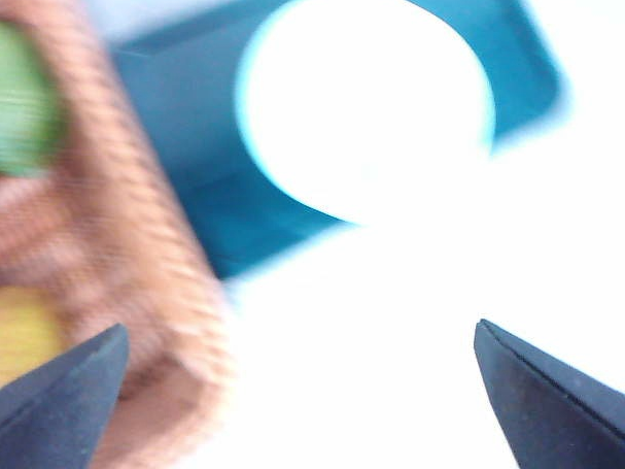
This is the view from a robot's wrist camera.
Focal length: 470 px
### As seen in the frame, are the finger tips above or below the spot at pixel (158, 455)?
above

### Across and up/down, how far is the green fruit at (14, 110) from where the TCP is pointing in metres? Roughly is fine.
0.14 metres left and 0.04 metres up

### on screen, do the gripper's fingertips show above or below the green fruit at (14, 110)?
below

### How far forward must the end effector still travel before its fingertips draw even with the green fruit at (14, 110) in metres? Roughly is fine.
0.12 metres

